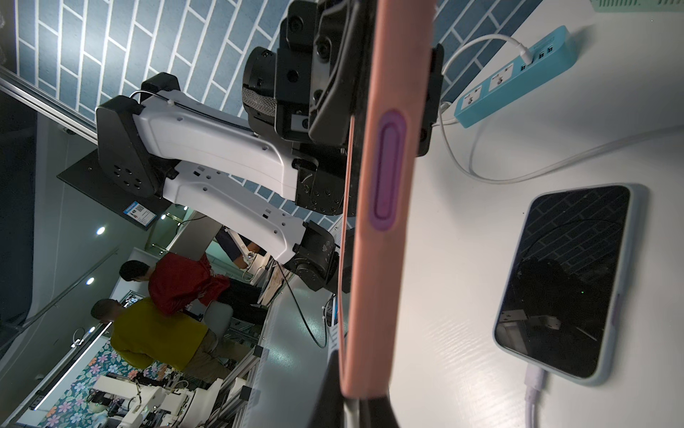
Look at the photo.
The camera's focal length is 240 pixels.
is the blue power strip at (518,77) more right than the gripper fingers
Return JSON.
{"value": true}
Along the approach vector, what's the offset from the TCP to the blue power strip at (518,77) in mm? Return JSON.
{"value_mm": 318}
